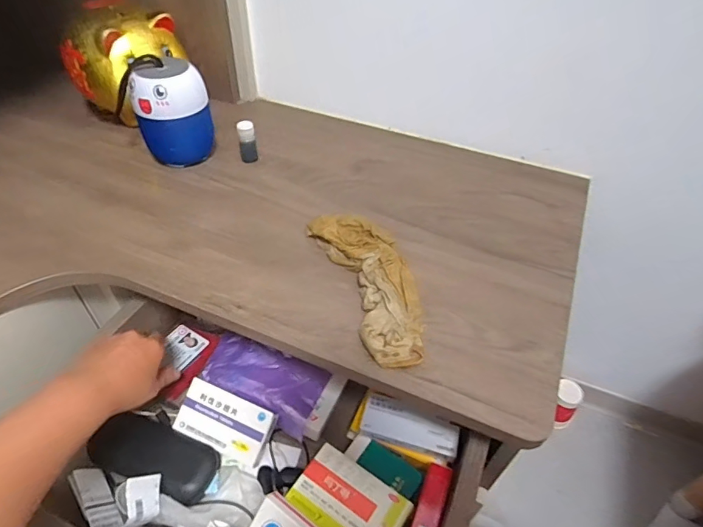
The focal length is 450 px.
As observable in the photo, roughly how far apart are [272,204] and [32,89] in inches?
22.14

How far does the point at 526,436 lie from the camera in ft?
1.161

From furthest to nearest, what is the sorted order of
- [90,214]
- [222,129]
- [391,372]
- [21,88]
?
[21,88], [222,129], [90,214], [391,372]

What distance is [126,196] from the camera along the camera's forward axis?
1.808 ft

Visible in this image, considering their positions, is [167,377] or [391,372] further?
[167,377]

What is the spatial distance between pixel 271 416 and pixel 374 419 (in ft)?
0.365

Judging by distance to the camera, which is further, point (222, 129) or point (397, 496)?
point (222, 129)

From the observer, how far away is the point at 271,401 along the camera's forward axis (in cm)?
48.9

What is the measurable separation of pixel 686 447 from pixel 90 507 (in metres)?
0.985

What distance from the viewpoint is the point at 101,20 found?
0.587 meters

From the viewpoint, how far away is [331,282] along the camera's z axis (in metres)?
0.464

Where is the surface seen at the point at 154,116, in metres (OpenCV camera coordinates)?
(-0.233, -0.173, 0.536)

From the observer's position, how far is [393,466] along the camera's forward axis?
461 mm

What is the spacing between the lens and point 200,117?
574 millimetres

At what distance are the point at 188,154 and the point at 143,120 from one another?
0.063m

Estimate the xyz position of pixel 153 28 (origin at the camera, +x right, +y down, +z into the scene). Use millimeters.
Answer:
(-261, -308, 604)

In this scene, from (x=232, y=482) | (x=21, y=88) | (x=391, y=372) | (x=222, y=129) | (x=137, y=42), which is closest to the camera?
(x=391, y=372)

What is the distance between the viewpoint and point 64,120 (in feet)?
2.276

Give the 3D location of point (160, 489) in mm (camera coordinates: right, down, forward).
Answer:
(-191, 226, 429)

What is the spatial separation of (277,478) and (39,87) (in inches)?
30.77

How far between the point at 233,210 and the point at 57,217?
0.202 m

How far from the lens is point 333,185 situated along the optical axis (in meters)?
0.587
